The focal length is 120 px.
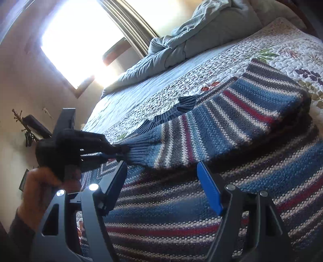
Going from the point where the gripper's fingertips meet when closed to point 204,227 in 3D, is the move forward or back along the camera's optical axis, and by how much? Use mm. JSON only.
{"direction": "back", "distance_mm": 27}

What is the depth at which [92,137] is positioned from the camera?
16.9 centimetres

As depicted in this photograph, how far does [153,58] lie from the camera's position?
0.71 metres

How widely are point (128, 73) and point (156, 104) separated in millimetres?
701

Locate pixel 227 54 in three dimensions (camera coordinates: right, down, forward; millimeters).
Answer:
(246, -297, 352)

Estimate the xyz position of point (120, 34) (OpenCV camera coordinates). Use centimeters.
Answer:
(-63.4, -146.2, 135.3)

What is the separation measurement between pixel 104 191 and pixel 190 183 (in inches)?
4.64

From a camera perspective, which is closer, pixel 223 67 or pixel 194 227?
pixel 194 227

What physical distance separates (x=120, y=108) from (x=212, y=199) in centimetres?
78.1

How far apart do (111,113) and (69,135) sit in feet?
2.42

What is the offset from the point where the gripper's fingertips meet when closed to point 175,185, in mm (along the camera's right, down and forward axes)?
(18, 40, 39)

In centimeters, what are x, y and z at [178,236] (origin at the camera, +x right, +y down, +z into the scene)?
(2.0, 12.5, 10.9)

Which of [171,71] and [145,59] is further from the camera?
[145,59]

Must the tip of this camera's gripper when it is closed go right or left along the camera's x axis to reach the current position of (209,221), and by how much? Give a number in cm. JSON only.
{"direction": "right", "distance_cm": 5.2}

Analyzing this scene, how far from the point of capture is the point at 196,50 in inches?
21.35

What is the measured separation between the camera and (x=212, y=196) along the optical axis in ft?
0.25

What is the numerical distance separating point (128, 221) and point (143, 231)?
4.3 centimetres

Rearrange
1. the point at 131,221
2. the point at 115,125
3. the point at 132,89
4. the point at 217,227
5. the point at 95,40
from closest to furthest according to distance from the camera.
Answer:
the point at 217,227
the point at 131,221
the point at 115,125
the point at 132,89
the point at 95,40

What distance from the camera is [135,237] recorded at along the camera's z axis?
135 mm

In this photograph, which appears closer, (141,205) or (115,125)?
(141,205)

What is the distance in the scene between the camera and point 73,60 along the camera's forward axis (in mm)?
1455

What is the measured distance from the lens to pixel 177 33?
0.60 m

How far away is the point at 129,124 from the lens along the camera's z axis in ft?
1.59

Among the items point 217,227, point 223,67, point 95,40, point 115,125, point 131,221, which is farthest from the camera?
point 95,40

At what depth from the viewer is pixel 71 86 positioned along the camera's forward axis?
66.28 inches

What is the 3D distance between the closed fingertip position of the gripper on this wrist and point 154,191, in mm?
80

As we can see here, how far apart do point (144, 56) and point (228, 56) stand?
4.723ft
